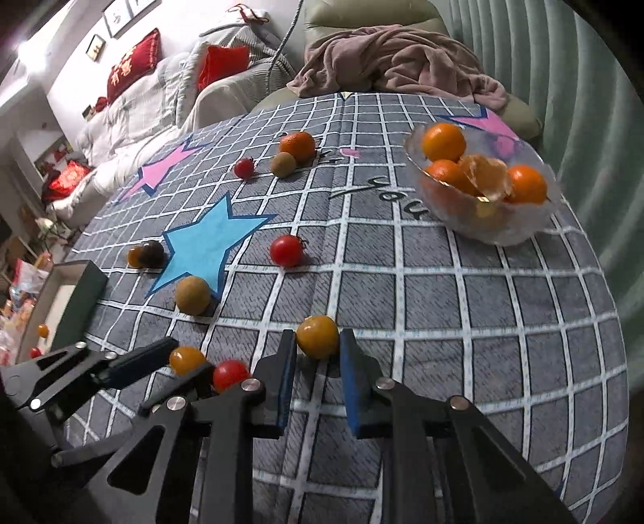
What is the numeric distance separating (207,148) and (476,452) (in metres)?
0.484

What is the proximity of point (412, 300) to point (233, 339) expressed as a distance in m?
0.111

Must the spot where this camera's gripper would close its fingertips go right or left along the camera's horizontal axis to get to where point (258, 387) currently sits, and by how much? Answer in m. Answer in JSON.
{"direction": "left", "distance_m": 0.020}

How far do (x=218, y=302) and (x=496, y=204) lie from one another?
0.604ft

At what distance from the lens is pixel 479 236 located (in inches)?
5.39

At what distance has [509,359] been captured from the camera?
101 mm

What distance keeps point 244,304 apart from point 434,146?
0.180 meters

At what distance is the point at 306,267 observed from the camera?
0.166 meters

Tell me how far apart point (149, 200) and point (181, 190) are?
0.078 metres

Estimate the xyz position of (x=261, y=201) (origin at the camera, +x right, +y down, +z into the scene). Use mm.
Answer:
(-52, -70, 224)

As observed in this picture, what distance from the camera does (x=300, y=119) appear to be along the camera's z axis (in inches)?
13.75

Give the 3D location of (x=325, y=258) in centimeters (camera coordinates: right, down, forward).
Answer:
(0.6, -1.2, 16.6)

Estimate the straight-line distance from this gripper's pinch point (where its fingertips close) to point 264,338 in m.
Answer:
0.034

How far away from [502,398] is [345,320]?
0.332 ft

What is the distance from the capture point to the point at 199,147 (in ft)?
1.268

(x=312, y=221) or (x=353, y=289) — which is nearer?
(x=353, y=289)

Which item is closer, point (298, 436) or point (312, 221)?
point (298, 436)

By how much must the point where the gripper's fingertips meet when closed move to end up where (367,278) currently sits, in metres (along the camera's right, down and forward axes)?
(0.030, -0.035, 0.021)

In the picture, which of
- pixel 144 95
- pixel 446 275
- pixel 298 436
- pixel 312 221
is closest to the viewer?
pixel 298 436

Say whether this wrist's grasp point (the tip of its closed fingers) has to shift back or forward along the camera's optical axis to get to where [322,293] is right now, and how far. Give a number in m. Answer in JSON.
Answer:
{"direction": "forward", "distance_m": 0.021}

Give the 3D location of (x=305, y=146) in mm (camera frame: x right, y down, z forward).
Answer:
(-11, -134, 235)

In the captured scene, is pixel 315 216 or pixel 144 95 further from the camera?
pixel 144 95

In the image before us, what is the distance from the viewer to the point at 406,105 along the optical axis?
321 mm

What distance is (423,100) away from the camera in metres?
0.325

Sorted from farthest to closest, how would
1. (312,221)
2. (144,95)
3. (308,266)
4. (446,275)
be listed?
1. (144,95)
2. (312,221)
3. (308,266)
4. (446,275)

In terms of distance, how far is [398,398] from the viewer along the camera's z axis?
0.068 metres

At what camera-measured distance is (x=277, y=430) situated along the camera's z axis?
62 mm
